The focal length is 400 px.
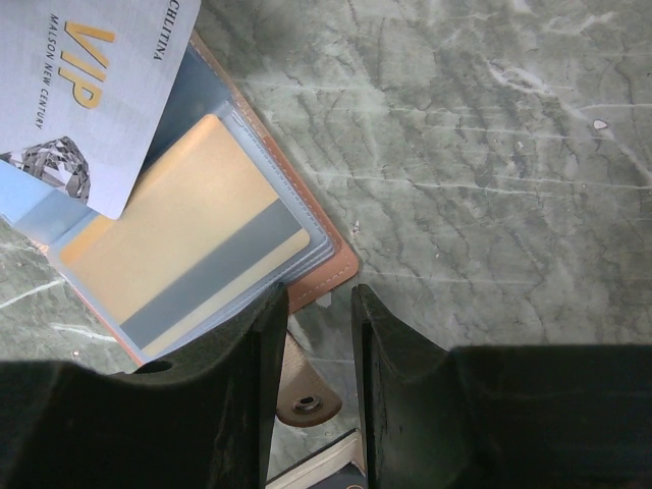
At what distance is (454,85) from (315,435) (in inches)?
5.89

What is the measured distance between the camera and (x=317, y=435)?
173 millimetres

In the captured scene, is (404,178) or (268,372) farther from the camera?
(404,178)

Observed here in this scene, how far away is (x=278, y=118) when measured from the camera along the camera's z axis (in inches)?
5.40

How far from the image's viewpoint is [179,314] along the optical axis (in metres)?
0.153

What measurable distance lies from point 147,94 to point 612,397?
12.8 cm

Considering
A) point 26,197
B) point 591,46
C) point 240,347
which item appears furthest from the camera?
point 26,197

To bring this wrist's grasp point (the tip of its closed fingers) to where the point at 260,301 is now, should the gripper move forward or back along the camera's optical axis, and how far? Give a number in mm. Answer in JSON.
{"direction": "back", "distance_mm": 26}

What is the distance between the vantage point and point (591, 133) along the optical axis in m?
0.128

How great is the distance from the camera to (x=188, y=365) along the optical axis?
0.075 meters

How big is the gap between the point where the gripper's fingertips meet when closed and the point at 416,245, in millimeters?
37

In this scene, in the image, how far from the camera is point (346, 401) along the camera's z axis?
0.548 ft

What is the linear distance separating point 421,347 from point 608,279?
0.321ft

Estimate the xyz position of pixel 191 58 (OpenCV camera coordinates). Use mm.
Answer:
(-47, -60, 130)

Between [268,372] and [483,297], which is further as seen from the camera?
[483,297]

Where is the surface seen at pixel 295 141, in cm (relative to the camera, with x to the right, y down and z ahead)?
(-1.3, -3.5, 13.9)

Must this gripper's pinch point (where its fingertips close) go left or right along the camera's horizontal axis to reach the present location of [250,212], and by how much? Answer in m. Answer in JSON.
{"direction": "left", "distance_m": 0.026}

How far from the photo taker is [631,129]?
126 millimetres

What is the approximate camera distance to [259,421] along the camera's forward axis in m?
0.090

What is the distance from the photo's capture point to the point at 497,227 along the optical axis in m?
0.140

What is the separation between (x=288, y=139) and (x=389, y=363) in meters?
0.091

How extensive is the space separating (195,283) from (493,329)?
0.113 m

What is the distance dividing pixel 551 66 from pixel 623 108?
2.7 cm

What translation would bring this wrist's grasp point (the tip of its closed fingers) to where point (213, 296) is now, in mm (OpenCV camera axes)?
(-42, 4, 0)

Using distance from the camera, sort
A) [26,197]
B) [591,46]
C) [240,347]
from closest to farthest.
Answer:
[240,347] → [591,46] → [26,197]

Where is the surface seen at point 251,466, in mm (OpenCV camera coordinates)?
(-17, 46, 82)

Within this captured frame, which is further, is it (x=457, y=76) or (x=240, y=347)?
(x=457, y=76)
